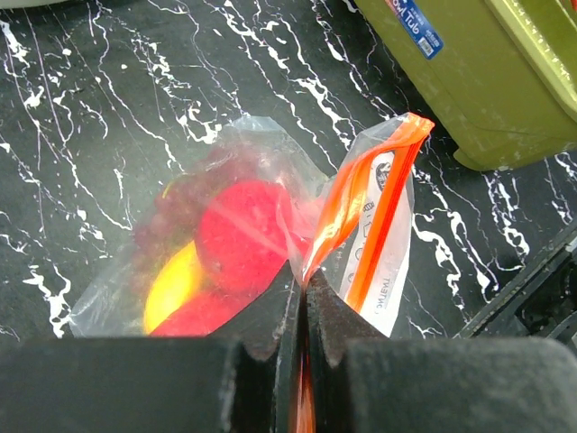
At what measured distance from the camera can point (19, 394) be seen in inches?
1.26

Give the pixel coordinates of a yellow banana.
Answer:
(169,284)

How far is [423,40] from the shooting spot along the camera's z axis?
388 millimetres

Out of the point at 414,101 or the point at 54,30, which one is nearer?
the point at 54,30

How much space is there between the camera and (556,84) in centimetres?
30.0

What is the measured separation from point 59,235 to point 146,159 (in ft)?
0.318

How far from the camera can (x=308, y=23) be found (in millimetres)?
446

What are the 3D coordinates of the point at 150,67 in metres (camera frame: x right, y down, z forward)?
(-0.133, -0.144, 0.383)

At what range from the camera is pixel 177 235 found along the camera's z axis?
0.355 meters

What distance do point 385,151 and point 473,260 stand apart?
0.357 meters

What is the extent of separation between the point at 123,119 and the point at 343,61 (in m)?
0.246

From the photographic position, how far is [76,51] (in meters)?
0.367

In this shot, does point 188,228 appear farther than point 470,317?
No

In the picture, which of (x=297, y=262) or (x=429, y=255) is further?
(x=429, y=255)

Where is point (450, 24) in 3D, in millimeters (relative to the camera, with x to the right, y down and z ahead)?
(150, -178, 353)

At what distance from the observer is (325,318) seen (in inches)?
3.47

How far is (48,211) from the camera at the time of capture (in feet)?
1.088

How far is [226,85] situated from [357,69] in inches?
6.14
